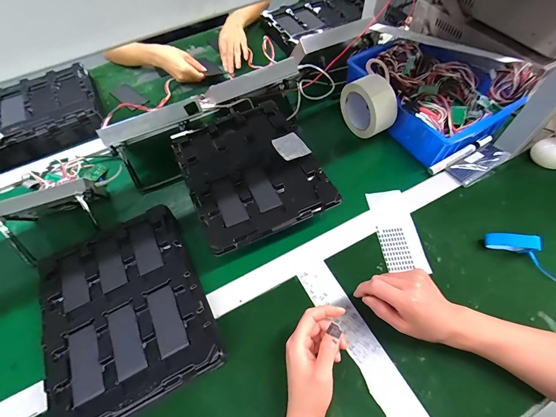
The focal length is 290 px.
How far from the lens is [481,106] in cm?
53.7

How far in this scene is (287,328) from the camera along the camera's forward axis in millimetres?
441

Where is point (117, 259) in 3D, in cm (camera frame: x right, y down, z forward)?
(-25.0, 8.0, 46.1)

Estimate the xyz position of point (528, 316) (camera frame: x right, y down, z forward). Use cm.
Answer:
(36.1, 15.5, 42.4)

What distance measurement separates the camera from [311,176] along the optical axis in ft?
1.63

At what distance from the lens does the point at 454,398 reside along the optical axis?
381 mm

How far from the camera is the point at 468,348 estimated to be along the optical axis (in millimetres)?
373

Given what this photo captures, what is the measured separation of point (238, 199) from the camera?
478mm

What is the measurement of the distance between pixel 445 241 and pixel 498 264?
8.1cm

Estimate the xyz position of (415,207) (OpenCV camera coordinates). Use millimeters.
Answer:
(246, -2, 528)

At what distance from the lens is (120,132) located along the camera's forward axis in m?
0.54

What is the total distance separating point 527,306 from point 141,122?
69.7 centimetres

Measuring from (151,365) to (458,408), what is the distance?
1.304 ft

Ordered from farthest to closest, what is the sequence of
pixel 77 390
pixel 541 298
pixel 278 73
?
pixel 278 73 → pixel 541 298 → pixel 77 390

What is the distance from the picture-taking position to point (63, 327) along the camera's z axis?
0.42m

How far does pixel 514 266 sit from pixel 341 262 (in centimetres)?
26.8

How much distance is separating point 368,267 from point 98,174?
54.5cm

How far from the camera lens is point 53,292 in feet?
1.47

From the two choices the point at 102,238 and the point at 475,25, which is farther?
the point at 475,25

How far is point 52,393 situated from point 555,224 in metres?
0.79

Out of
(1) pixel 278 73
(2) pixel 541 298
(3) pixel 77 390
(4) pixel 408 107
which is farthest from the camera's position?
(1) pixel 278 73

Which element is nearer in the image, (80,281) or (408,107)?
(80,281)

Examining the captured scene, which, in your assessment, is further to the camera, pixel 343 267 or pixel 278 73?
pixel 278 73
